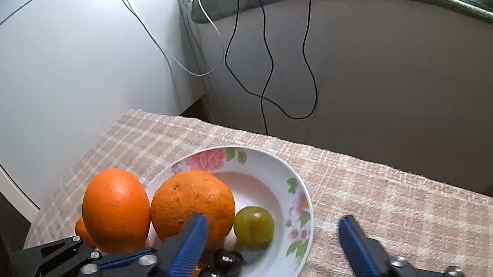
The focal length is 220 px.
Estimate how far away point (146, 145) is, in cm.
31.9
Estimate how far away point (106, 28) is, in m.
0.33
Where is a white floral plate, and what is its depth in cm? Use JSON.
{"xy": [291, 216], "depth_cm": 17.2}
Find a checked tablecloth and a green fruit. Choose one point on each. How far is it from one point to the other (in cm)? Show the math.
Checked tablecloth: pixel (411, 206), depth ≈ 18.2 cm
Green fruit: pixel (254, 227), depth ≈ 16.3 cm
Offset in the image plane ≈ 15.4 cm
Depth offset = 18.2 - 16.3 = 1.9 cm
Distance = √(offset in the image plane² + depth offset²) = √(15.4² + 1.9²) = 15.5 cm
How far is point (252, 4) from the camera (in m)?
0.40
